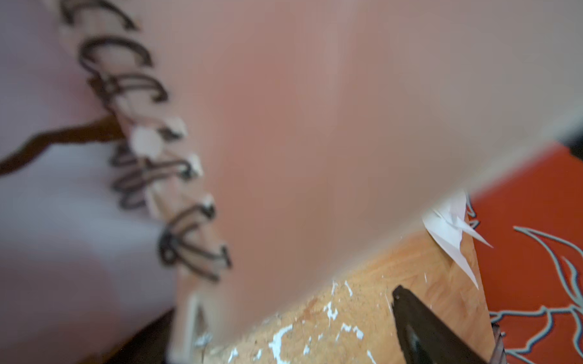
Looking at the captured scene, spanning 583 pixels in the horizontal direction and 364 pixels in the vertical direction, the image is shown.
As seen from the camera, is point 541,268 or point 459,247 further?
point 541,268

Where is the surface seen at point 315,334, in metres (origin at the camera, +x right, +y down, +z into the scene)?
(0.017, 0.102, 0.157)

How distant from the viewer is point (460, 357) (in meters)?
0.063

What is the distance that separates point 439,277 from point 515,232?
1.171 feet

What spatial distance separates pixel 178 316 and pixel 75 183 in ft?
0.218

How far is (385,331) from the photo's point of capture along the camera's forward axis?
0.214 metres

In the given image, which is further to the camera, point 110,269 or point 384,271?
point 384,271

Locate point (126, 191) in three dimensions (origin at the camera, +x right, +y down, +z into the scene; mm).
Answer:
(-76, 4, 98)

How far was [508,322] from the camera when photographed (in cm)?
51.6

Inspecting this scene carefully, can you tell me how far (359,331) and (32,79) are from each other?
24.9 cm

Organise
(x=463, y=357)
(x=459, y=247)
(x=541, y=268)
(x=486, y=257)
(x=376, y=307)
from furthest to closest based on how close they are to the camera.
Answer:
(x=486, y=257)
(x=541, y=268)
(x=459, y=247)
(x=376, y=307)
(x=463, y=357)

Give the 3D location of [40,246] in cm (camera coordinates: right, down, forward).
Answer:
(-9.3, 2.2, 7.9)

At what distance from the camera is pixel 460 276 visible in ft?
1.273

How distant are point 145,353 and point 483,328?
0.592 metres

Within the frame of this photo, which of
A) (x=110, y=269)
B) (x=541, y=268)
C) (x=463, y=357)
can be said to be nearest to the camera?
(x=463, y=357)

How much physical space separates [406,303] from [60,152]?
5.92 inches

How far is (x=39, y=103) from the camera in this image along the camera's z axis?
0.085 m

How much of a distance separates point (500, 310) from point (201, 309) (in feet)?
2.363

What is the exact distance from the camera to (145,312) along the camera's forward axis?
9.6 centimetres

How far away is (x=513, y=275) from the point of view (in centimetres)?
51.3

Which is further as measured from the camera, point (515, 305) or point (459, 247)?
point (515, 305)

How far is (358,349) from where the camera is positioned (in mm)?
183

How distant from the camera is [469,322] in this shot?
1.235ft
